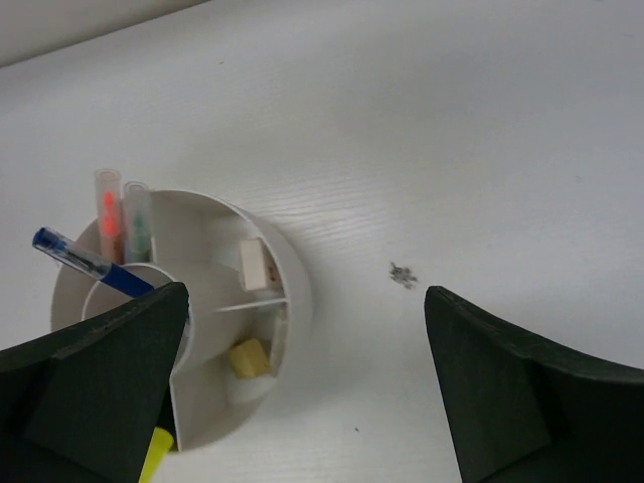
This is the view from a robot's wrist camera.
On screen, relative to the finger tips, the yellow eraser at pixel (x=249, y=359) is lower.
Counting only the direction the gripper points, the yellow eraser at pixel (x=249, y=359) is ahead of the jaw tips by 2.1 centimetres.
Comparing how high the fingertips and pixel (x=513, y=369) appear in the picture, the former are higher.
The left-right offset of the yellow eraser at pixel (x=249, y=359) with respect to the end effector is 3.8 centimetres left.
